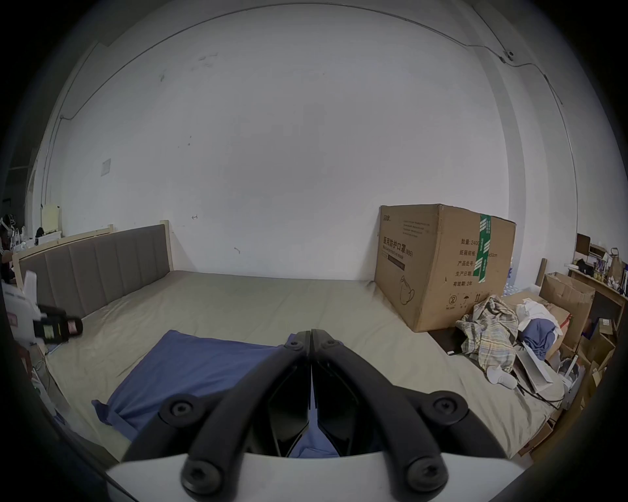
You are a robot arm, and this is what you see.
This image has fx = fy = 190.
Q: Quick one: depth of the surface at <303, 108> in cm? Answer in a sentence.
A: The surface at <303, 108> is at a depth of 96.0 centimeters.
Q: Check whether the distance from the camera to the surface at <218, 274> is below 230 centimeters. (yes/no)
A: yes
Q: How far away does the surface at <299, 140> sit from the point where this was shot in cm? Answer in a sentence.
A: The camera is separated from the surface at <299, 140> by 101.3 centimeters.
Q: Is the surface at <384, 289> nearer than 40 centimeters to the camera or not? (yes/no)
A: no
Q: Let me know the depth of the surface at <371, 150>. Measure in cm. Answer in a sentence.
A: In this image, the depth of the surface at <371, 150> is roughly 102.3 centimeters.
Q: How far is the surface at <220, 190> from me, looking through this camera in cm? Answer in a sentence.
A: The distance from the camera to the surface at <220, 190> is 107.8 centimeters.
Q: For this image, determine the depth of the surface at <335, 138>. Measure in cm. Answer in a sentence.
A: From the lens, the surface at <335, 138> is about 100.8 centimeters away.
